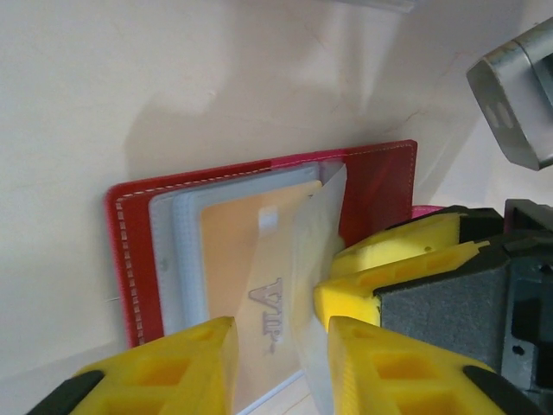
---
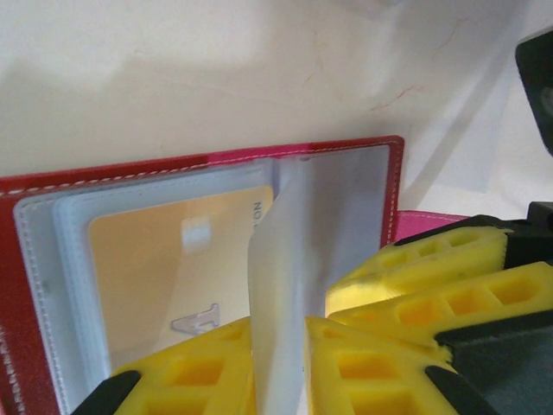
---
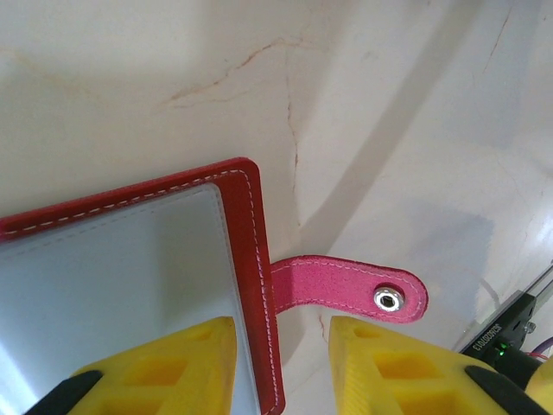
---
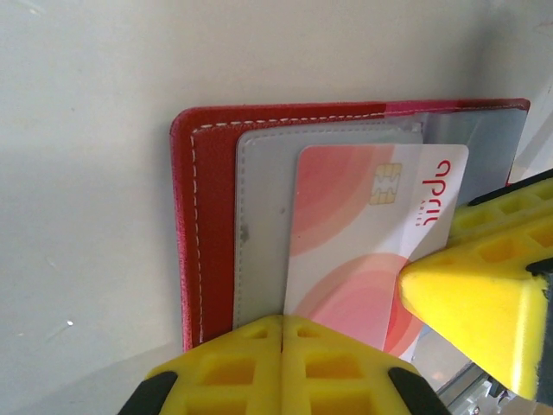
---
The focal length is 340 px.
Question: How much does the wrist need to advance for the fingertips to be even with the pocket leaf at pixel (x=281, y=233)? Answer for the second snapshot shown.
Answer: 4 cm forward.

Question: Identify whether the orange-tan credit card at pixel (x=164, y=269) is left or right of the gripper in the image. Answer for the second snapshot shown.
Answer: Left.

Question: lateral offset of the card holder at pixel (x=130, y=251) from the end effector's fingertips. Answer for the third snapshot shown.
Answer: That's 4 cm left.

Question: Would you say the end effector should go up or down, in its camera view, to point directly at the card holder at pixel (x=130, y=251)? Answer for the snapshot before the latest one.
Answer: Up from the camera's view.

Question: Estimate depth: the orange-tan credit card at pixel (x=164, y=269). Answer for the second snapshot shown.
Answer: Roughly 9 cm.

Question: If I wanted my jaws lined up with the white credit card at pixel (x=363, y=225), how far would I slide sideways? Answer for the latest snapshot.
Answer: About 2 cm right.

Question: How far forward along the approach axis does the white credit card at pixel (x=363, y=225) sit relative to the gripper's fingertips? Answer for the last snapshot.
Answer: The white credit card at pixel (x=363, y=225) is 1 cm ahead.

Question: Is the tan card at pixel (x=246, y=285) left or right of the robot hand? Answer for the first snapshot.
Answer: Left for the tan card at pixel (x=246, y=285).

